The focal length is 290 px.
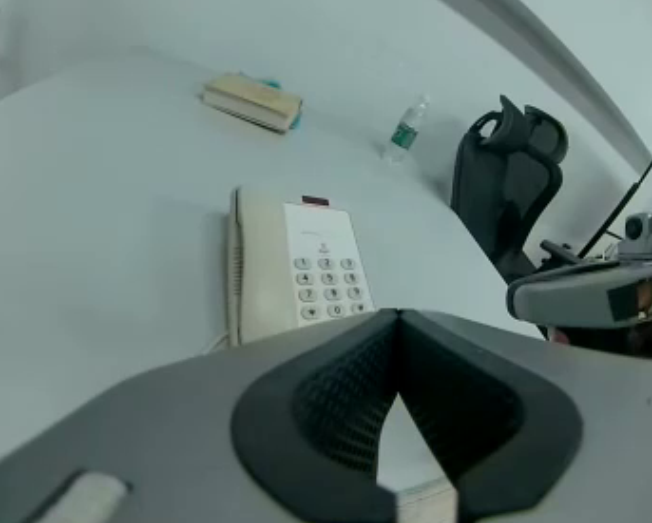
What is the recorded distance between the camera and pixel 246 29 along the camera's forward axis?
0.776m

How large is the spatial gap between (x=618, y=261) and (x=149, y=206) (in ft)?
1.627

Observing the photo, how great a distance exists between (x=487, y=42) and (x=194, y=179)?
1.180m

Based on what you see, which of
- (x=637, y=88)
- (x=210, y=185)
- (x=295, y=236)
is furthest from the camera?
(x=637, y=88)

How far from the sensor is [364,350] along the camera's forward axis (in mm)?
96

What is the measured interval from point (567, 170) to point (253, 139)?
1724 mm

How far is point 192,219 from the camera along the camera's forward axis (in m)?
0.380

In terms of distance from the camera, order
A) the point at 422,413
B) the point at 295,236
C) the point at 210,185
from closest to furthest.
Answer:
the point at 422,413 → the point at 295,236 → the point at 210,185

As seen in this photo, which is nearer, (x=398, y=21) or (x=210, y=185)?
(x=210, y=185)

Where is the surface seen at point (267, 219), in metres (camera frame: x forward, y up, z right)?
(0.300, 0.041, -0.061)

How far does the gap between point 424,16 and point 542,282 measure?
3.617 feet

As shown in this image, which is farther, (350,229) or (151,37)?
(151,37)

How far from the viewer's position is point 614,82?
0.789 metres

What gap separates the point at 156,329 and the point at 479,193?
85.1 centimetres

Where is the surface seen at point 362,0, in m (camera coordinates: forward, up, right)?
(0.717, 0.876, 0.078)

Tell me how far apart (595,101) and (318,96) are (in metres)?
1.539

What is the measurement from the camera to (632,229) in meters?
0.136

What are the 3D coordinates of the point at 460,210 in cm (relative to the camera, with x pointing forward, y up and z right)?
(72.0, 13.0, 36.7)

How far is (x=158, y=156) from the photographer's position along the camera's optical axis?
43.6cm

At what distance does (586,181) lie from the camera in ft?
4.343

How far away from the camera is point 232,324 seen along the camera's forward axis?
28.3 cm

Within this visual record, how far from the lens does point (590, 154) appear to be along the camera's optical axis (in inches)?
47.04

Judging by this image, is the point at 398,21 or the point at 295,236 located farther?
the point at 398,21
